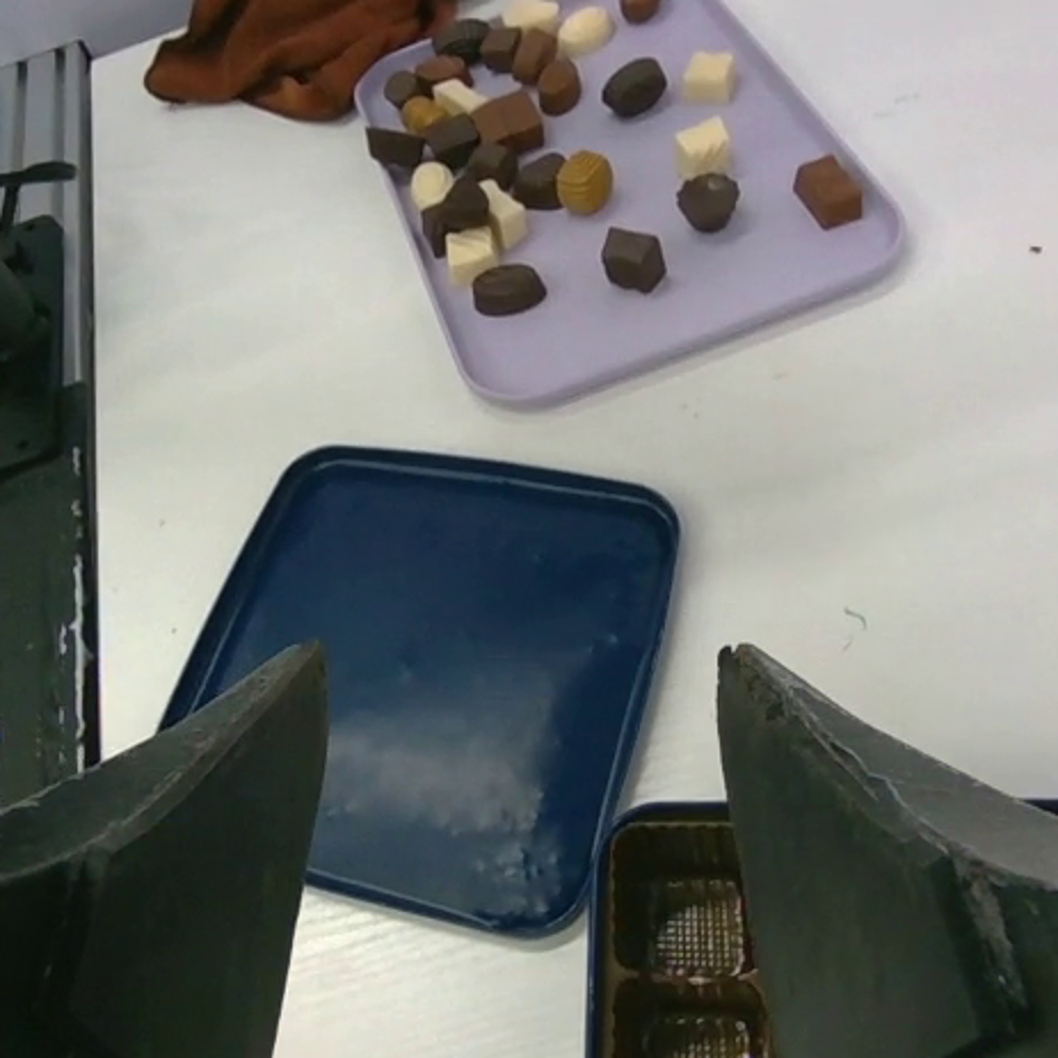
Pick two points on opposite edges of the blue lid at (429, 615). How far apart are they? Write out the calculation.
True size ≈ 19.0 cm
Edges: (357, 897), (470, 461)
Size in the image = √((470 - 357)² + (897 - 461)²) = 450 px
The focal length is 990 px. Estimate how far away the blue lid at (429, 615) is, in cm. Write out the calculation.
Depth = focal length · true size / size in the image = 990 · 19.0 / 450 = 41.8 cm
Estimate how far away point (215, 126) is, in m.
0.634
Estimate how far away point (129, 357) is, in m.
0.533
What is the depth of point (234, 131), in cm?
62.5
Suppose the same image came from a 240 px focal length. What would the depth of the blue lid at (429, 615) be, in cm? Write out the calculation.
Depth = focal length · true size / size in the image = 240 · 19.0 / 450 = 10.1 cm
